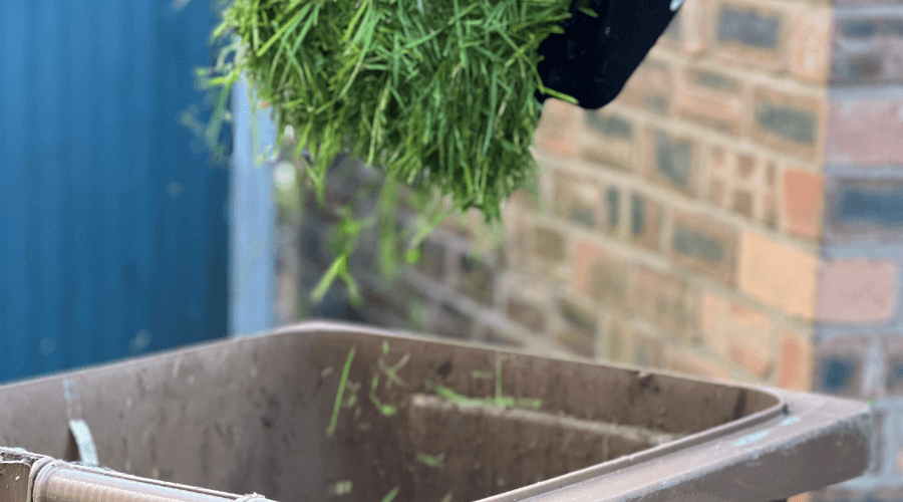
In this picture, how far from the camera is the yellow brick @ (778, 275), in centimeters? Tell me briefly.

The camera sees the yellow brick @ (778, 275) at a depth of 246cm.

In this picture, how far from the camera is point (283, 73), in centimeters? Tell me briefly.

The camera sees point (283, 73) at a depth of 203cm.

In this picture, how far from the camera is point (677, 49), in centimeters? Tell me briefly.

The camera sees point (677, 49) at a depth of 270cm.

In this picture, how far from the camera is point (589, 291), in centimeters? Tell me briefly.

The camera sees point (589, 291) at a depth of 299cm.

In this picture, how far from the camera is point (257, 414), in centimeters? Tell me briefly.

The camera sees point (257, 414) at a depth of 213cm.

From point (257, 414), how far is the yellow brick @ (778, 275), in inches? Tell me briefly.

The straight-line distance between point (257, 414) and the yellow brick @ (778, 275) is 32in.

